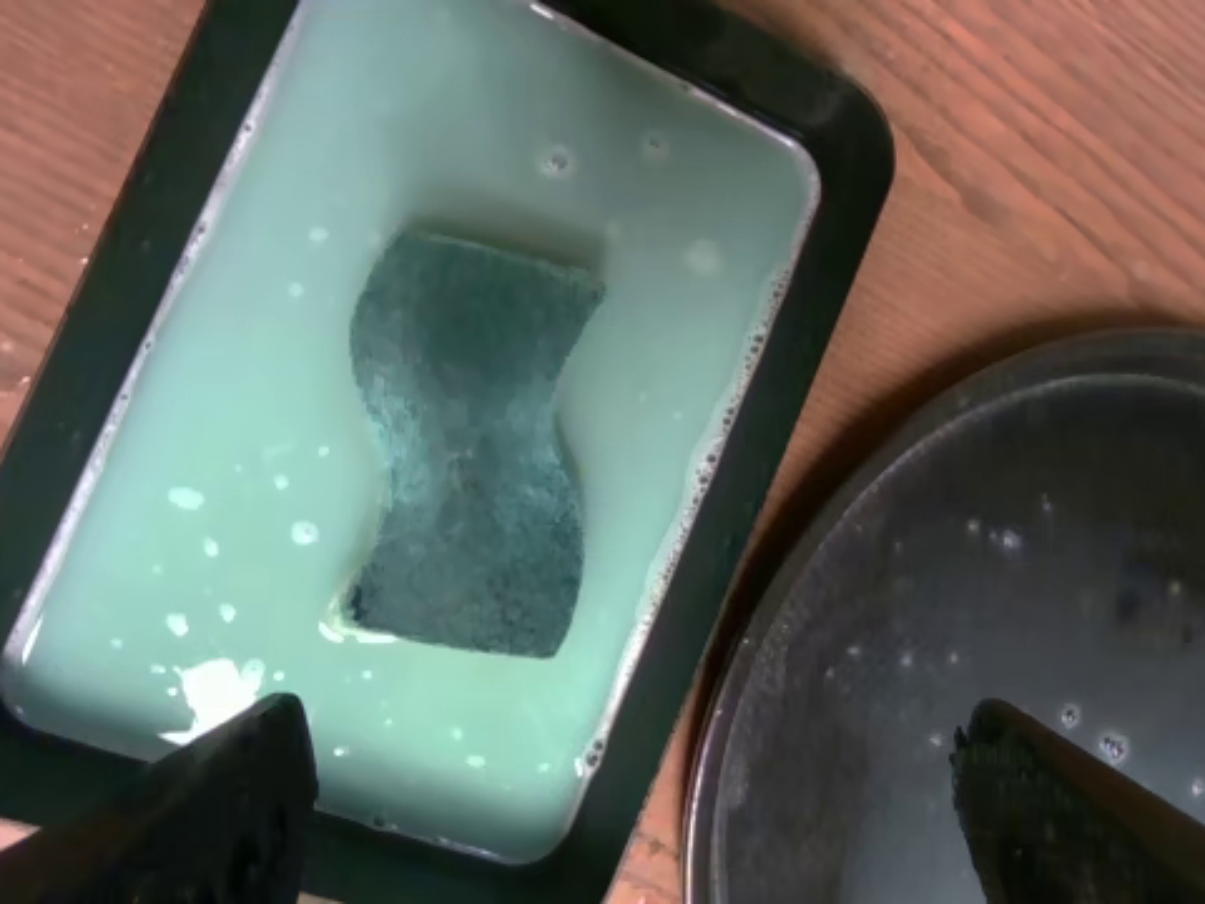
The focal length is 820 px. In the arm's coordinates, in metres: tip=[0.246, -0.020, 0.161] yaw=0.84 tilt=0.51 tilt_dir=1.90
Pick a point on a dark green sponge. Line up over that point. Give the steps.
Dark green sponge: at (468, 438)
Where the gripper would land: (502, 563)
Gap right in the picture: about -0.009 m
Gap up in the picture: about 0.036 m
Picture right, in the arm's axes = (cos(yaw), sin(yaw)) = (cos(0.84), sin(0.84)) = (0.667, 0.745)
Picture up, in the arm's axes = (-sin(yaw), cos(yaw)) = (-0.745, 0.667)
Move = gap right * picture right + gap up * picture up = -0.009 * (0.667, 0.745) + 0.036 * (-0.745, 0.667) = (-0.033, 0.017) m
New position = tip + move = (0.246, -0.020) + (-0.033, 0.017) = (0.213, -0.003) m
Distance to move = sqrt((-0.033)^2 + 0.017^2) = 0.037 m
Lined up before the move (within 0.02 m)? 0.037 >= 0.02, so no
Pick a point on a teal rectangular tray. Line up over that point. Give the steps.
Teal rectangular tray: at (829, 204)
Where the gripper would land: (502, 563)
Gap right in the picture: about 0.110 m
Gap up in the picture: about 0.115 m
Picture right, in the arm's axes = (cos(yaw), sin(yaw)) = (cos(0.84), sin(0.84)) = (0.667, 0.745)
Picture up, in the arm's axes = (-sin(yaw), cos(yaw)) = (-0.745, 0.667)
Move = gap right * picture right + gap up * picture up = 0.110 * (0.667, 0.745) + 0.115 * (-0.745, 0.667) = (-0.012, 0.159) m
New position = tip + move = (0.246, -0.020) + (-0.012, 0.159) = (0.234, 0.139) m
Distance to move = sqrt((-0.012)^2 + 0.159^2) = 0.159 m
Lined up before the move (within 0.02 m)? 0.159 >= 0.02, so no
